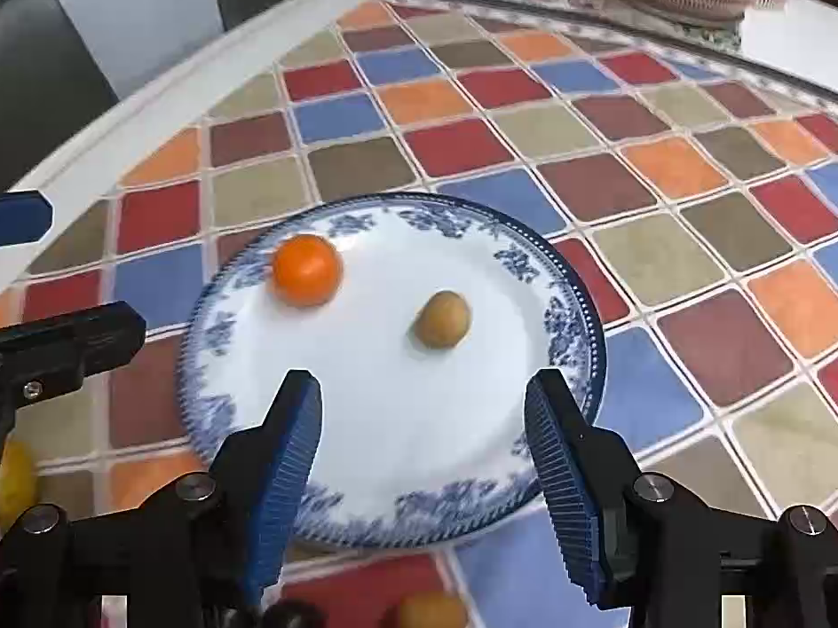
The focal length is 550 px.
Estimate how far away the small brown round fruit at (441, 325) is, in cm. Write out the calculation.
Actual size ≈ 2.9 cm
Edge pixels: (431, 347), (457, 295)
Size in pixels = sqrt((457 - 431)^2 + (347 - 295)^2) = 58 px
Distance = focal length * actual size / size in pixels = 550 * 2.9 / 58 = 27.5 cm
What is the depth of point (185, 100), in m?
0.484
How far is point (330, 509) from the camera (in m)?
0.208
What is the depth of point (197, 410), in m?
0.241
